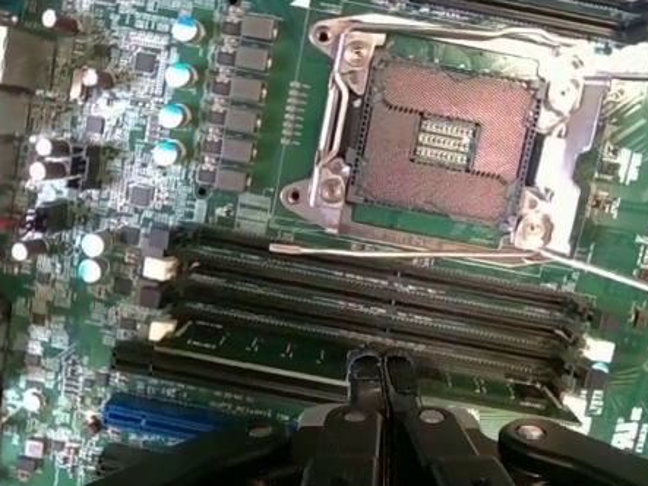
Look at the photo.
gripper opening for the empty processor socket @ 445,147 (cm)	5.8
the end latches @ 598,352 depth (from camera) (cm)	18.7
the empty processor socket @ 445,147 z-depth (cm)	19.8
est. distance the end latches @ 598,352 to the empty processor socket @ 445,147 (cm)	8.4
